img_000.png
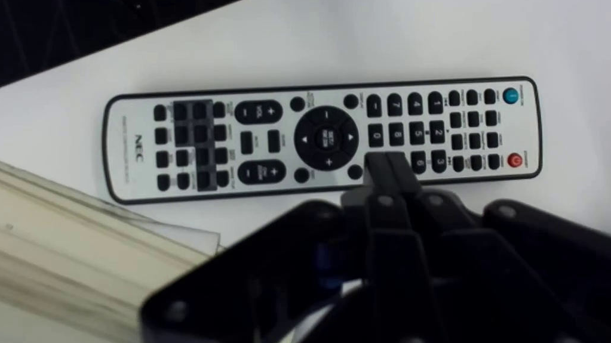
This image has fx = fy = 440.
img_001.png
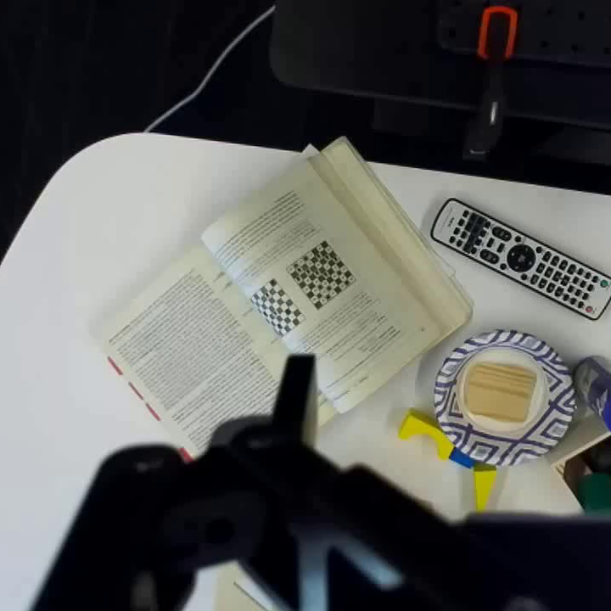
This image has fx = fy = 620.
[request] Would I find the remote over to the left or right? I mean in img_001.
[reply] right
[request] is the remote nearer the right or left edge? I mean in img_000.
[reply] left
